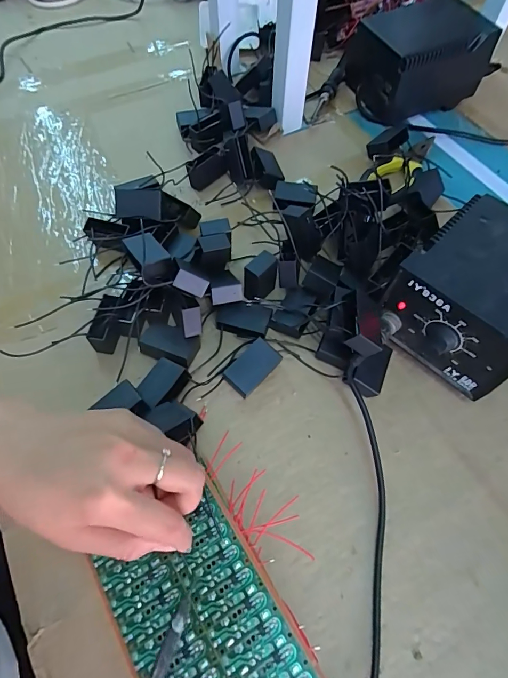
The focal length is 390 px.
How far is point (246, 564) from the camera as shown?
0.859 feet

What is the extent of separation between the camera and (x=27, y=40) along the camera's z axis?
23.84 inches

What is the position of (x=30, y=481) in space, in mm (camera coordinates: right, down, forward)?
(-121, 77, 209)

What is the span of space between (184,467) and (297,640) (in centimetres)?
13.1

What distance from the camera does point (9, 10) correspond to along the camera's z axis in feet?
2.198

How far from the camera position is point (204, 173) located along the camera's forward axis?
0.460 meters

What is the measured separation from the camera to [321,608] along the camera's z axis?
0.908 ft

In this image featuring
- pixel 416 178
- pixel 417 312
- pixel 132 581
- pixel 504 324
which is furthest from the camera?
pixel 416 178

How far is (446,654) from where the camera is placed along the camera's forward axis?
0.266 m

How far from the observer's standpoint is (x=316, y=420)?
0.340 m

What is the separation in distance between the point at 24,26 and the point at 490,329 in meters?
0.823

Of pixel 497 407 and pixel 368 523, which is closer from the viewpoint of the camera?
pixel 368 523

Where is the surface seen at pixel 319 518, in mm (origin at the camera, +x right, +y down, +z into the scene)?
(50, 137, 302)

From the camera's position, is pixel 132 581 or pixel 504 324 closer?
pixel 132 581

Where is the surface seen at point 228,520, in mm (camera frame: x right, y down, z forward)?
(-18, 128, 276)

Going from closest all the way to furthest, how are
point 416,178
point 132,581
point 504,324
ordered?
point 132,581 → point 504,324 → point 416,178

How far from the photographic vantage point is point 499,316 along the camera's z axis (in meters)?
0.287

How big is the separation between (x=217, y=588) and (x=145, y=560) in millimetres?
51

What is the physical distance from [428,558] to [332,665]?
9.8cm

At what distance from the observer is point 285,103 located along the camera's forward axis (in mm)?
484

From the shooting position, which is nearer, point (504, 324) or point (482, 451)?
point (504, 324)

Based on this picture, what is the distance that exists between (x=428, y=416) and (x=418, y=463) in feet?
0.143

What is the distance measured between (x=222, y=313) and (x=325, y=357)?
4.17 inches
